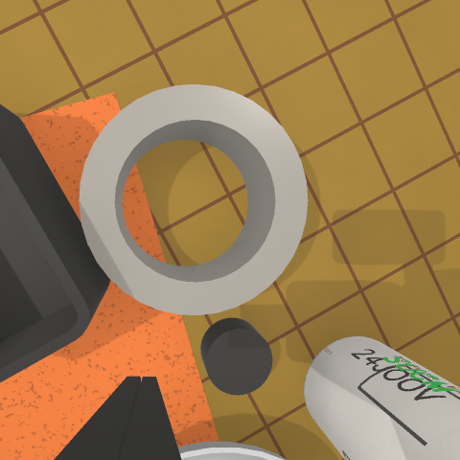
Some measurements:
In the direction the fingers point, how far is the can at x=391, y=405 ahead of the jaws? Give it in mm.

60 mm

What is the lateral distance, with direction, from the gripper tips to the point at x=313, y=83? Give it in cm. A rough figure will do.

right by 9 cm

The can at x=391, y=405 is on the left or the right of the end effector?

right

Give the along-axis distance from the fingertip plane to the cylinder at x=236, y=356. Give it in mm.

103 mm

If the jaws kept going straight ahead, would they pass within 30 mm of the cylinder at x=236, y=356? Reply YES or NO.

NO

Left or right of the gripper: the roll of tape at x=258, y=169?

right

